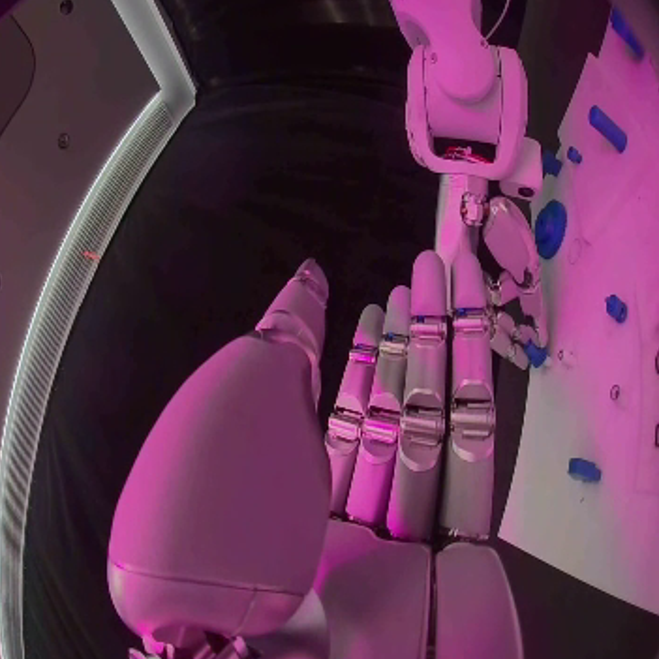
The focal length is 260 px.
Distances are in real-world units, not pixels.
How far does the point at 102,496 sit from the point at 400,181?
1.375 meters

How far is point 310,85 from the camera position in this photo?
3.609 feet

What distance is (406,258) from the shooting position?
0.732 metres

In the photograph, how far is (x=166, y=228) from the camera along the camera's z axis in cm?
91.9

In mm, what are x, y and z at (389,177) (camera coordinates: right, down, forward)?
(215, -425, 835)

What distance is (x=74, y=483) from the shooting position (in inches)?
23.19

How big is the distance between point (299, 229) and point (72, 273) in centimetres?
110.7

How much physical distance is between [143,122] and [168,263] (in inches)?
33.08

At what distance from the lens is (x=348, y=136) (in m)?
0.927

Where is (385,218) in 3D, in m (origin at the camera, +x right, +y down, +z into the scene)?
(0.181, -0.282, 0.783)

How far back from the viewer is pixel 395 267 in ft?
2.385

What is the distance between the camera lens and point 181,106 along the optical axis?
119.5 cm

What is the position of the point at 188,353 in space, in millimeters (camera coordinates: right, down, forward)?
(-438, 54, 716)

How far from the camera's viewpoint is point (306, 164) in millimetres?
906

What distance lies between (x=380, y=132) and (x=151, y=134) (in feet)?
3.977

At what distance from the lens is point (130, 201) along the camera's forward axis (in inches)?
40.86

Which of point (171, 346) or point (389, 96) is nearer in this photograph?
point (171, 346)

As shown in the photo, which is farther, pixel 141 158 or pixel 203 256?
pixel 141 158

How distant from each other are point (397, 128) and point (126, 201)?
1325 mm

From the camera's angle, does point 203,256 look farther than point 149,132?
No

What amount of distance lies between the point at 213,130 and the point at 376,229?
1.003 m
